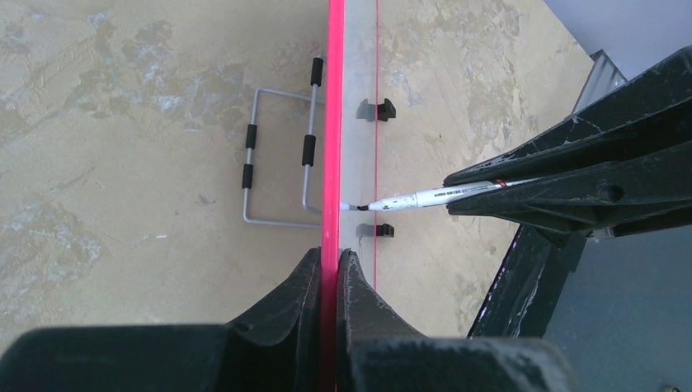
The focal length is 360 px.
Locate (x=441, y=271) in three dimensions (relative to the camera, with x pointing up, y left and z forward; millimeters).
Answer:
(-99, -127, 466)

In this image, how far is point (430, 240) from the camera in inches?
18.35

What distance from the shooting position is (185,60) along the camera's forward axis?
380 millimetres

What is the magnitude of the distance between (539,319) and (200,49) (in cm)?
57.1

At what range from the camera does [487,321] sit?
47.8 centimetres

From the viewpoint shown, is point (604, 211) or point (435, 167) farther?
point (435, 167)

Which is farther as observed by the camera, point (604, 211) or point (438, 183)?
point (438, 183)

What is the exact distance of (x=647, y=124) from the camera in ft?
0.50

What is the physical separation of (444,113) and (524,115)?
0.520 ft

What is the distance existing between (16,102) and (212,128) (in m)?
0.17

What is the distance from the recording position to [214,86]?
38.7 cm

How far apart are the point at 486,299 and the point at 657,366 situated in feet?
1.27

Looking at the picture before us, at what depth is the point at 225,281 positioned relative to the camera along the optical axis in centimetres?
36.4

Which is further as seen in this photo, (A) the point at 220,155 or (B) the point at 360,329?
(A) the point at 220,155

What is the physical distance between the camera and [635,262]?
0.61 meters

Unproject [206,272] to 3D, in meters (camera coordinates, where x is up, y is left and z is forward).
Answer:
(-0.078, 0.141, 0.359)

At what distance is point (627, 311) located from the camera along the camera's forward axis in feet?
1.92

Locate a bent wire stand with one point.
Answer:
(249, 137)
